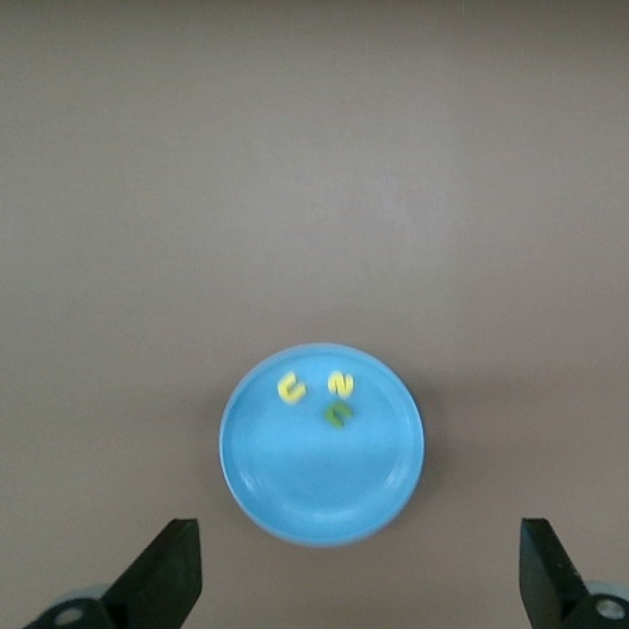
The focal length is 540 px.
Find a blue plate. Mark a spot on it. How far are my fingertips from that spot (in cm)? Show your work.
Where the fingertips would meet: pixel (362, 529), depth ~ 16.4 cm
Blue plate: pixel (322, 464), depth ~ 54.9 cm
Ahead = object depth - fingertip depth = 54.9 - 16.4 = 38.5 cm
Right of the fingertips ~ -6.4 cm
Down from the fingertips ~ 8.0 cm
Distance = sqrt(ahead**2 + right**2 + down**2) = sqrt(38.5**2 + (-6.4)**2 + 8.0**2) = 39.8 cm
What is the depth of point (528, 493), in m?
0.571
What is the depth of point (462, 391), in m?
0.559
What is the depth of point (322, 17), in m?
0.520
